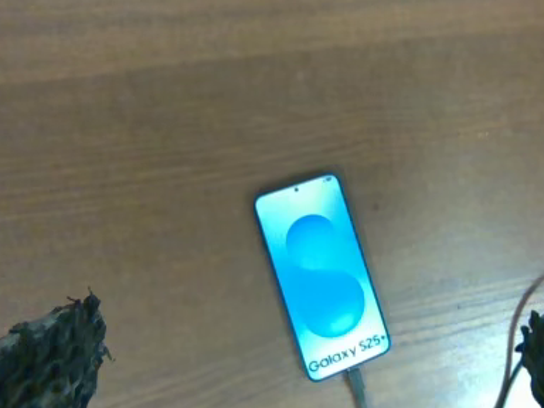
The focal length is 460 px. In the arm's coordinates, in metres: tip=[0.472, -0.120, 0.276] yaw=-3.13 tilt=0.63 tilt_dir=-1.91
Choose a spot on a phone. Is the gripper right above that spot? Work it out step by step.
Phone: at (301, 211)
Where the gripper would land: (236, 256)
Error right in the picture ≈ 0.049 m
Error up in the picture ≈ 0.036 m
Picture right, in the arm's axes = (cos(yaw), sin(yaw)) = (cos(-3.13), sin(-3.13)) = (-1.000, -0.012)
Picture up, in the arm's axes = (-sin(yaw), cos(yaw)) = (0.012, -1.000)
Move = error right × picture right + error up × picture up = 0.049 × (-1.000, -0.012) + 0.036 × (0.012, -1.000) = (-0.049, -0.037) m
New position = tip + move = (0.472, -0.120) + (-0.049, -0.037) = (0.423, -0.157) m
Distance to move = √((-0.049)² + (-0.037)²) = 0.061 m
Lined up (within 0.02 m)? 0.061 ≥ 0.02, so no
